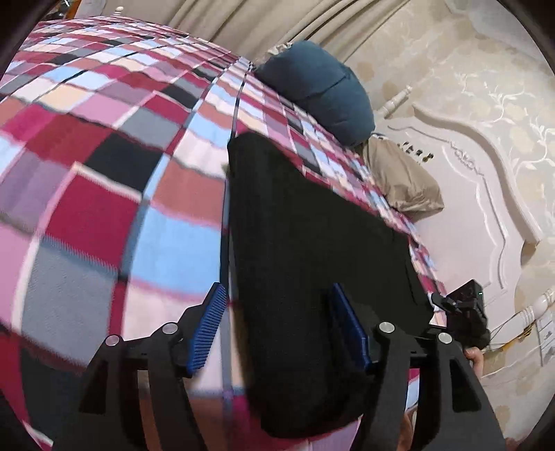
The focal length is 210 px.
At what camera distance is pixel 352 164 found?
69.1 centimetres

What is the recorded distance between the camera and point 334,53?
1071mm

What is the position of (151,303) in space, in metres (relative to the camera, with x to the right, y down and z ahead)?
(-0.072, 0.041, 0.102)

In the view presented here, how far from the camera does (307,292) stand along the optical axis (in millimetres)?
131

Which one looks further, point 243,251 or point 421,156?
point 421,156

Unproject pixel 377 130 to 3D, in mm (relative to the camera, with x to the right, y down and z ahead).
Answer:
(684, -695, 1222)

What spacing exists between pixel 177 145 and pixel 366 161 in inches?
32.11

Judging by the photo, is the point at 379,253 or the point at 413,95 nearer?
the point at 379,253

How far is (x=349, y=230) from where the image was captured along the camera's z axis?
0.214 m

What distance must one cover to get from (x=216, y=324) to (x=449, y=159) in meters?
1.173

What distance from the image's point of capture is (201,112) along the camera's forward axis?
0.252 m

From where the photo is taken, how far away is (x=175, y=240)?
0.441 ft

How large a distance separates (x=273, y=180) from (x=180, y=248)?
0.287 ft

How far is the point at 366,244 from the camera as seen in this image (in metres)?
0.221

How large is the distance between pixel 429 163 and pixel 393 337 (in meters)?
1.146

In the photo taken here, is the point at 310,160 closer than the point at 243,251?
No

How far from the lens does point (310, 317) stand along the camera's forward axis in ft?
0.394

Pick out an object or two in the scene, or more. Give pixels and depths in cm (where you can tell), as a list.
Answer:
- tan pillow [402, 177]: 73.0 cm
- plaid bedspread [103, 215]: 10.3 cm
- white headboard [486, 194]
- dark blue pillow [322, 86]: 62.8 cm
- black pants [312, 250]: 16.0 cm
